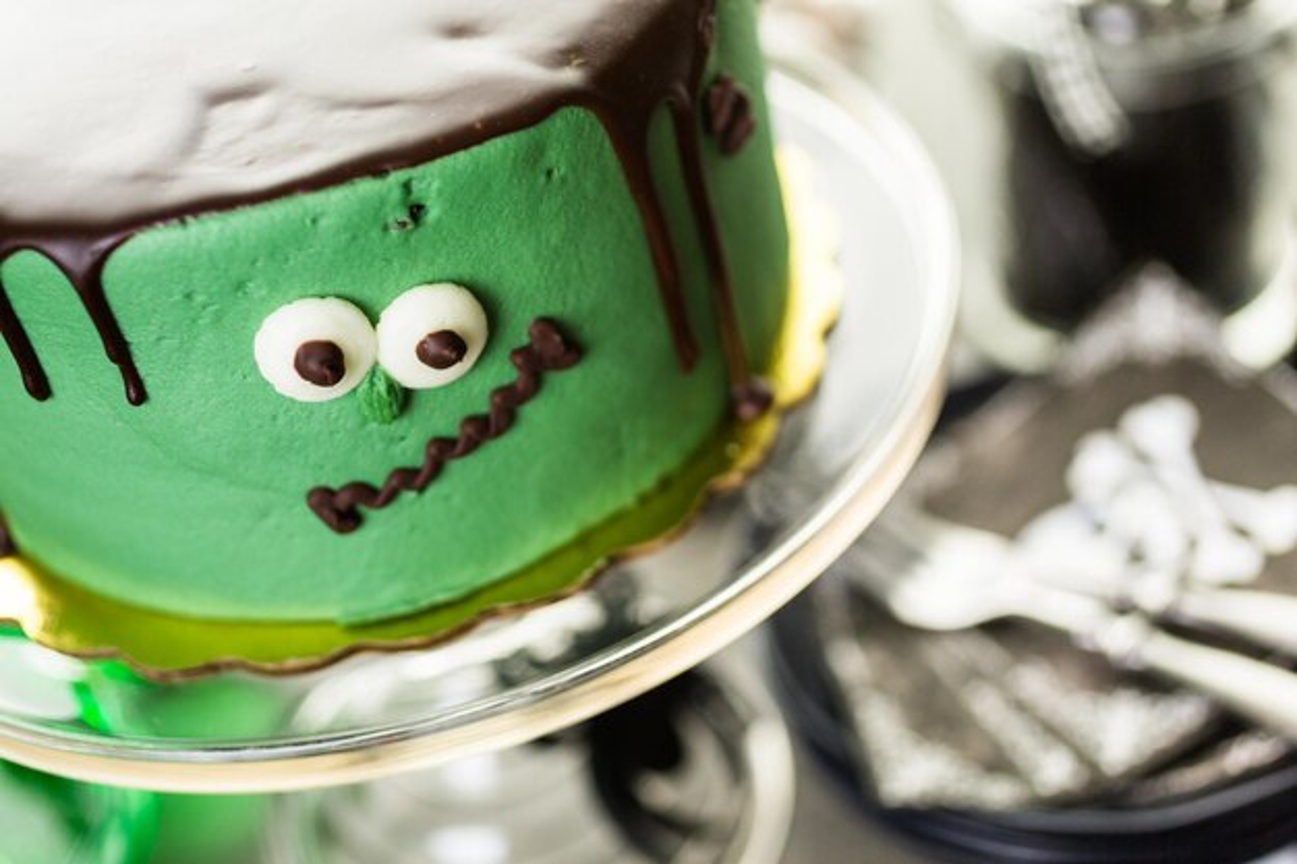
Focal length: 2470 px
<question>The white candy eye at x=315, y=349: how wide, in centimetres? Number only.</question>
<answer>2</answer>
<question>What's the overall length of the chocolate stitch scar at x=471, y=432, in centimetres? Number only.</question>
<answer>6</answer>
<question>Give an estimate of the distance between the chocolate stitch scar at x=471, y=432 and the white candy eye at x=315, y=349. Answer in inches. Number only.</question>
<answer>2</answer>
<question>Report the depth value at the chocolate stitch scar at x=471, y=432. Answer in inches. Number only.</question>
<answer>20</answer>
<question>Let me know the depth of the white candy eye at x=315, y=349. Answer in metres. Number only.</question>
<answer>0.48</answer>
